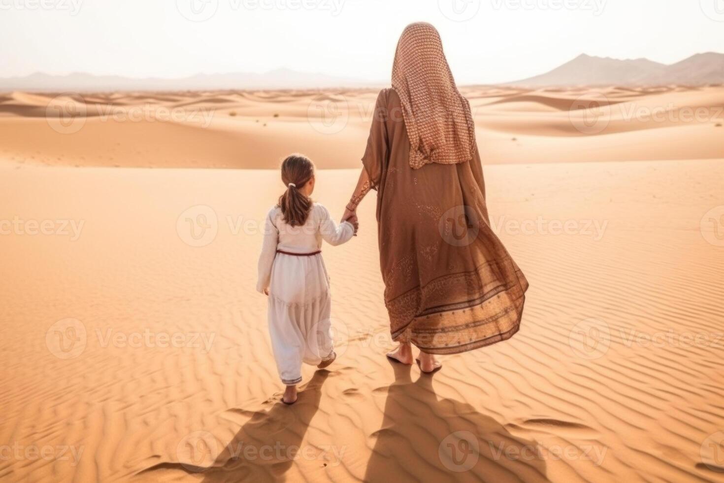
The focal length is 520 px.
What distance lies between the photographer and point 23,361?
5.30 meters

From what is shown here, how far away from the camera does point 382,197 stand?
153 inches

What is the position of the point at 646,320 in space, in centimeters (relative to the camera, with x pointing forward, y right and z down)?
(525, 288, 80)

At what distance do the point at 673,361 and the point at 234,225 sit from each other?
8927mm

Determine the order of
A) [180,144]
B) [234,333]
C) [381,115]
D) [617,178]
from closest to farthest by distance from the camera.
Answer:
[381,115]
[234,333]
[617,178]
[180,144]

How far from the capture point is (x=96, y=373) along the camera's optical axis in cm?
485

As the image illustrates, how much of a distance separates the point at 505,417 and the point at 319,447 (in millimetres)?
1280

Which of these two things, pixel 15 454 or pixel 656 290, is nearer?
pixel 15 454

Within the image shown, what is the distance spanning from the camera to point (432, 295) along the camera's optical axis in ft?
12.4

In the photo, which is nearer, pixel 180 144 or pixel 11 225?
pixel 11 225

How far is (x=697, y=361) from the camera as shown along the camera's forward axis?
171 inches

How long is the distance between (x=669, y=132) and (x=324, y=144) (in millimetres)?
15902

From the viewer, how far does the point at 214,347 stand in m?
5.25

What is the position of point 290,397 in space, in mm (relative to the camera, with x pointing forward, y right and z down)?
(3844, -527, 1154)

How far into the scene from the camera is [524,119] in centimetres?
3419

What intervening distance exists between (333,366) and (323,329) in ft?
2.38

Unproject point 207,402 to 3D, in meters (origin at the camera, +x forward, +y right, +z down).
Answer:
(4.09, -1.22, 1.27)

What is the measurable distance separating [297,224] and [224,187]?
12.5 metres

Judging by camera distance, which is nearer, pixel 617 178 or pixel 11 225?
pixel 11 225

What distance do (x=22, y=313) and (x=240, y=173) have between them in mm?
12389

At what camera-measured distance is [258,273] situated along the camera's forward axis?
359cm

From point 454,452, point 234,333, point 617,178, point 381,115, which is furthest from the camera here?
point 617,178

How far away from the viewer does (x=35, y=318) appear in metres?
6.42
